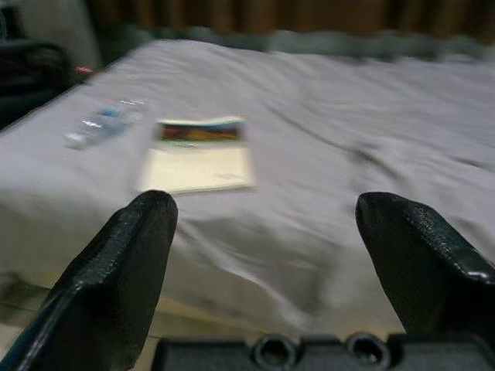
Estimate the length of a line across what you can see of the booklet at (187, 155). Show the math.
Physical size ≈ 20.7 cm
Endpoints: (147, 157), (249, 153)
Apparent size = √((249 - 147)² + (157 - 153)²) = 102 px
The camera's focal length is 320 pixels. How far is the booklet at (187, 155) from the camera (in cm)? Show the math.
Depth = focal length · physical size / apparent size = 320 · 20.7 / 102 = 64.9 cm
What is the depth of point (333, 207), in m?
0.52
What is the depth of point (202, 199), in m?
0.54
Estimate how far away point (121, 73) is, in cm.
105.3
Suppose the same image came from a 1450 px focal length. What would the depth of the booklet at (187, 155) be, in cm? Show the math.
Depth = focal length · physical size / apparent size = 1450 · 20.7 / 102 = 294.3 cm
